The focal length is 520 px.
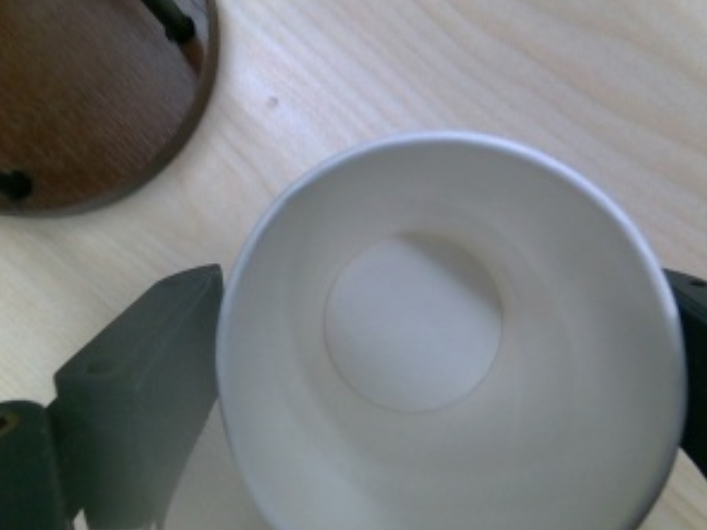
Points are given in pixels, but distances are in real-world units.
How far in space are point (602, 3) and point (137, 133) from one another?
145 mm

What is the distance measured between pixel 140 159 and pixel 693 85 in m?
0.17

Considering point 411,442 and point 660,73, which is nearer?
point 411,442

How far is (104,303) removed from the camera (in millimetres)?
160

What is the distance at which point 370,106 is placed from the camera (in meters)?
0.16

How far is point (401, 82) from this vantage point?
158mm

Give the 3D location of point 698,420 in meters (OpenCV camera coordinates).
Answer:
(0.053, 0.024, 0.077)

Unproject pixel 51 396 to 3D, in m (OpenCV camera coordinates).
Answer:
(-0.090, 0.040, 0.160)

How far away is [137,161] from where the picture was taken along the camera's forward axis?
14.9 cm

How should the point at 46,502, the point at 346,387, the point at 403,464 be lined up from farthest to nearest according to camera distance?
1. the point at 346,387
2. the point at 403,464
3. the point at 46,502

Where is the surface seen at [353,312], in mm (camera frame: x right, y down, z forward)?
(0, 13, 146)

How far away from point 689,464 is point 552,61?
13.0 centimetres

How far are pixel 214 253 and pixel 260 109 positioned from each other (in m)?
0.05

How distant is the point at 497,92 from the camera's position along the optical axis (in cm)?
15.6

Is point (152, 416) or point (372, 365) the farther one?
point (372, 365)

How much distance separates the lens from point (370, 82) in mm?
158

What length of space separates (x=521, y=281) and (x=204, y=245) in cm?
9.3

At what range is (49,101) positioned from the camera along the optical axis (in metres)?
0.15

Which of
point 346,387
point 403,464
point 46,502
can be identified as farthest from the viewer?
point 346,387

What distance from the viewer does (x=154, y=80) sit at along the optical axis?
0.489ft

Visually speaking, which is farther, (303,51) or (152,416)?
(303,51)

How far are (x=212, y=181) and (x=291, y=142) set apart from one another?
0.03 meters

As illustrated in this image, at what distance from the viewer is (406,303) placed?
0.14 m
